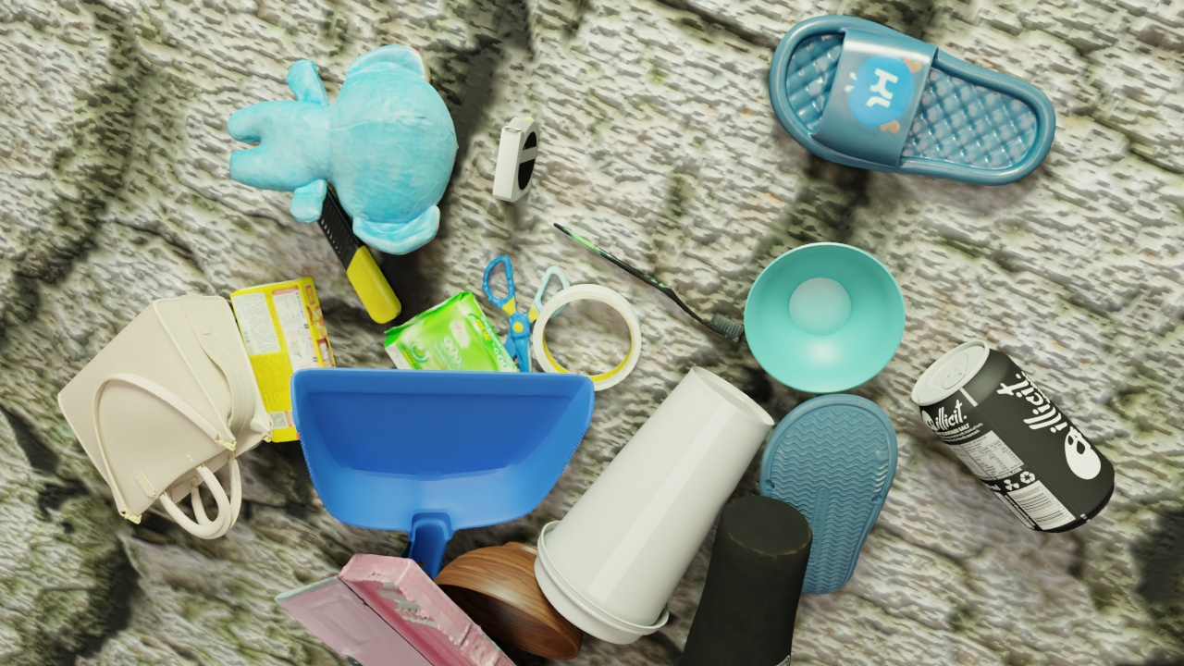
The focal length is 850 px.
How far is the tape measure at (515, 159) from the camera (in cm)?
69.1
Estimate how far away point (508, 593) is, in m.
0.754
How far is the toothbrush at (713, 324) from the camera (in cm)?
72.3
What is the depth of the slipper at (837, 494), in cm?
72.0
